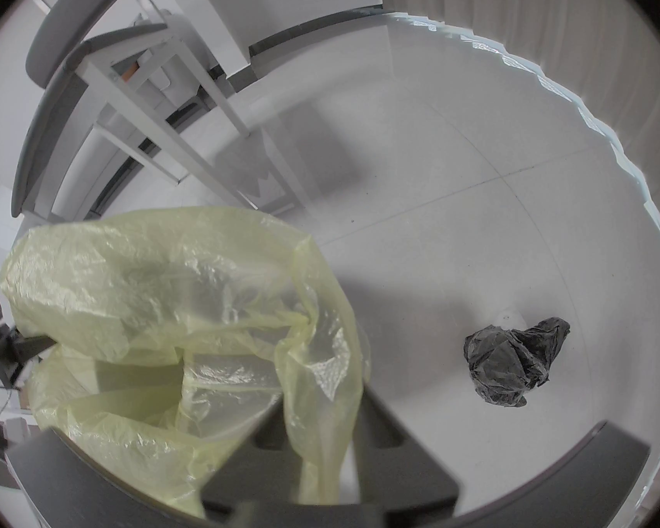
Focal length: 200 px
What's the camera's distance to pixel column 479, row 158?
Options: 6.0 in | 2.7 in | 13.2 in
13.2 in
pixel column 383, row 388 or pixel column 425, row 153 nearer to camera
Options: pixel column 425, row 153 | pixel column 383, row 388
pixel column 383, row 388
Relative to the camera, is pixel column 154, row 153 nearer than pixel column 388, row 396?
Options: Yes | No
No
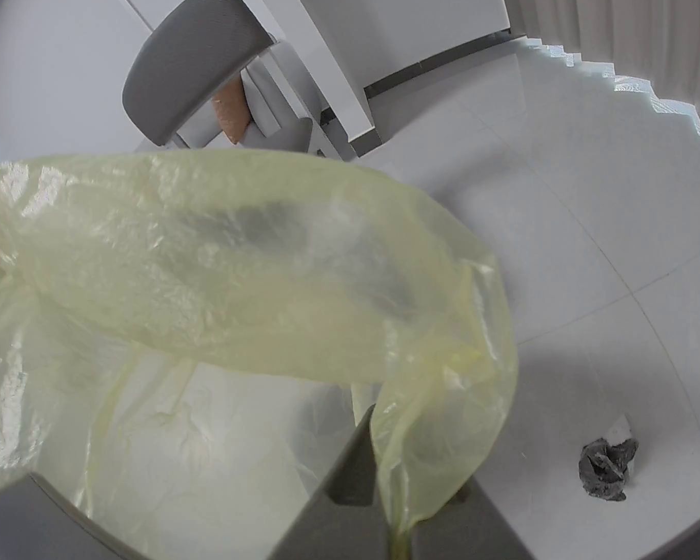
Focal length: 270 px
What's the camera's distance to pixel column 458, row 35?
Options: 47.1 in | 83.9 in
47.1 in
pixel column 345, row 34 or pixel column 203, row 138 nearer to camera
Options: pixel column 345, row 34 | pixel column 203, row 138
pixel column 345, row 34
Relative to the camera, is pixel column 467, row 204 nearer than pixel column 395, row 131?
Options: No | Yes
Yes
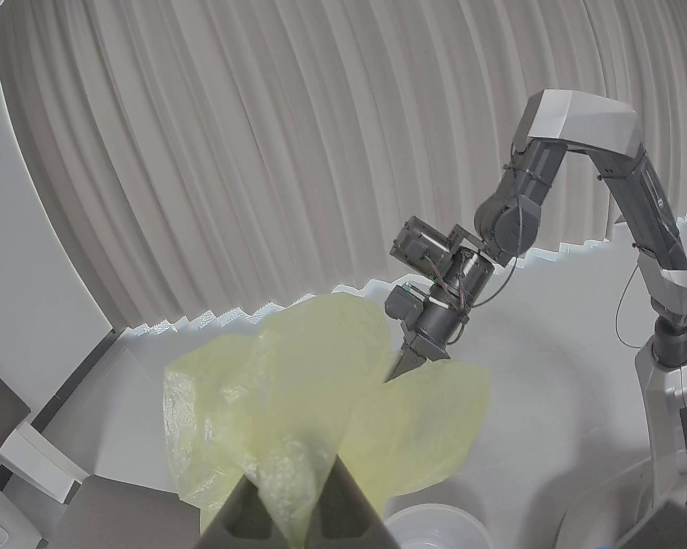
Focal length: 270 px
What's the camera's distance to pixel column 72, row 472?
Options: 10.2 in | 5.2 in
10.2 in
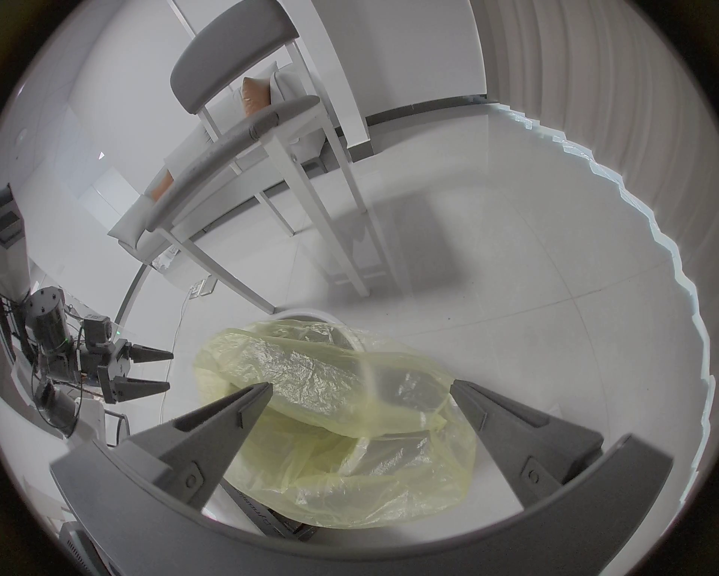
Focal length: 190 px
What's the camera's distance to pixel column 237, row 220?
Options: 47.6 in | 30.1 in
47.6 in
